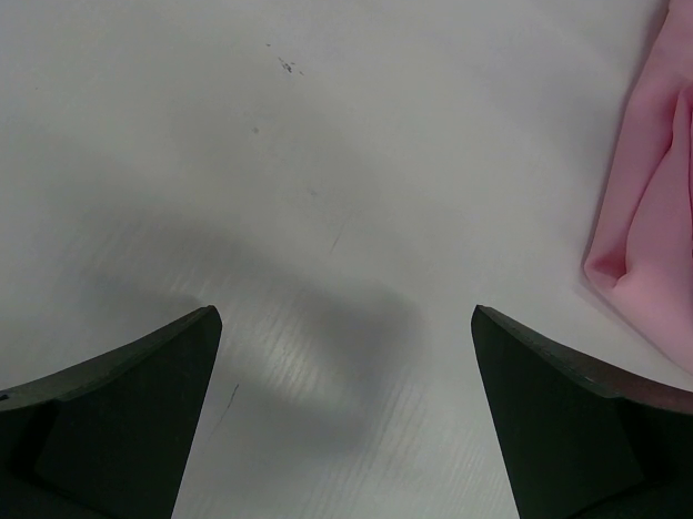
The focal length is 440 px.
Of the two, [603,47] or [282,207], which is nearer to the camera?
[282,207]

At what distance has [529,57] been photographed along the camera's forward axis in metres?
0.228

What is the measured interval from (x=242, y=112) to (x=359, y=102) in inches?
2.05

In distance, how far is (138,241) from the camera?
0.161 m

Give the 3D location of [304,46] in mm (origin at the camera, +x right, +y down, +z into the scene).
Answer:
(-18, -94, 192)

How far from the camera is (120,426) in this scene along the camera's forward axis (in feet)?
0.285

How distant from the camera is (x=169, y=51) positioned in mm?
175

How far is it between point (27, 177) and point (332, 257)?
0.376 ft

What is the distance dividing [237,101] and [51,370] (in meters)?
0.122

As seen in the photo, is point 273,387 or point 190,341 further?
point 273,387

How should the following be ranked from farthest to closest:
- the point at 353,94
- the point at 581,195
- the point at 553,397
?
the point at 581,195 → the point at 353,94 → the point at 553,397

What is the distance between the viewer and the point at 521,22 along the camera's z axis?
0.756 ft

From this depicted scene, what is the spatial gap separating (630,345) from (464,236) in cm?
10.5

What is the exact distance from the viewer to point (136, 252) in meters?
0.160

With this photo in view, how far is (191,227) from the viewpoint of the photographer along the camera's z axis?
0.167 meters

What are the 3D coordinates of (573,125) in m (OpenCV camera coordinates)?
(0.120, -0.071, 0.229)

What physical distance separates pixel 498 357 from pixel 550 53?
7.41 inches

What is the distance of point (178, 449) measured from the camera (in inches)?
4.56

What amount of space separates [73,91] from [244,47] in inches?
2.70

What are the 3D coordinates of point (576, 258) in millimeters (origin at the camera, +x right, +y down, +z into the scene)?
(115, 0, 216)

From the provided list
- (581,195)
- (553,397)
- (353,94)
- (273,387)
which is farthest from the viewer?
(581,195)

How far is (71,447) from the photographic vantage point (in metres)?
0.072

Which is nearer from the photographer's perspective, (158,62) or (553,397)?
(553,397)
